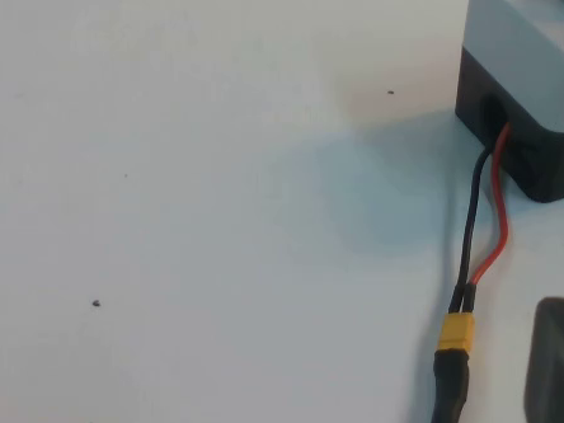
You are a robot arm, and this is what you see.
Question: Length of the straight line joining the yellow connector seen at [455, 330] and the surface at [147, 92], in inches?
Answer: around 8.0 in

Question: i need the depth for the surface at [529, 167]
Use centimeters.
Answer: around 30.5 cm

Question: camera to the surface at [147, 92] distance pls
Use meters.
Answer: around 0.382 m

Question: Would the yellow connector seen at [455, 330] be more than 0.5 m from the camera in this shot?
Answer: no

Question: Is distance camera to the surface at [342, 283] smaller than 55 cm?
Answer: yes

